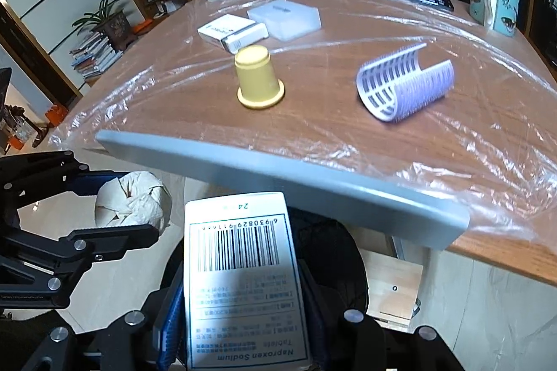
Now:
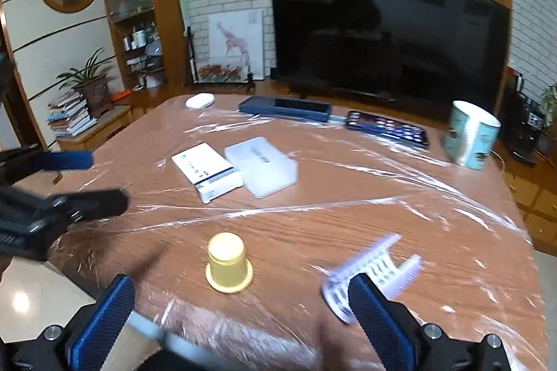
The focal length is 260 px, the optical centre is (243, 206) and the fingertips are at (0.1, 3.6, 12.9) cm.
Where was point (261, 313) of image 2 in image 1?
[297, 121]
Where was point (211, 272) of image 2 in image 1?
[241, 92]
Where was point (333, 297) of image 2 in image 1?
[370, 100]
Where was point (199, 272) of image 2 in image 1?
[231, 102]
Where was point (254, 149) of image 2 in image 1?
[276, 6]
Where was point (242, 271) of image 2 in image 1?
[272, 85]
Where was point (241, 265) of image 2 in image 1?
[270, 76]
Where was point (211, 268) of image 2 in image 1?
[241, 90]
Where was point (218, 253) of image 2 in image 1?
[243, 59]
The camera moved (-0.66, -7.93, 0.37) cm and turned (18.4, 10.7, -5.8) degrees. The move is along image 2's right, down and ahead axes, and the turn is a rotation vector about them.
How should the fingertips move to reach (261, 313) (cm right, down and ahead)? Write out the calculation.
Match in image 1: (297, 121)
Lens distortion: too large to triangulate
Estimated depth ~ 18.4 cm
Right of the camera ~ 1.3 cm
Down from the camera ~ 8.0 cm
From the fingertips = (right, down, depth) - fingertips = (1.3, 8.0, 18.4) - (0.1, 3.6, 12.9) = (1.2, 4.4, 5.5) cm
Is that point where the fingertips would close? no
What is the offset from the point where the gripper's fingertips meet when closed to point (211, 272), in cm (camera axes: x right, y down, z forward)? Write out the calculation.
Match in image 1: (241, 92)
Lens distortion: too large to triangulate
Estimated depth ~ 19.8 cm
Right of the camera ~ -2.5 cm
Down from the camera ~ 5.2 cm
From the fingertips = (right, down, depth) - fingertips = (-2.5, 5.2, 19.8) - (0.1, 3.6, 12.9) = (-2.6, 1.6, 6.9) cm
Is that point where the fingertips would close? no
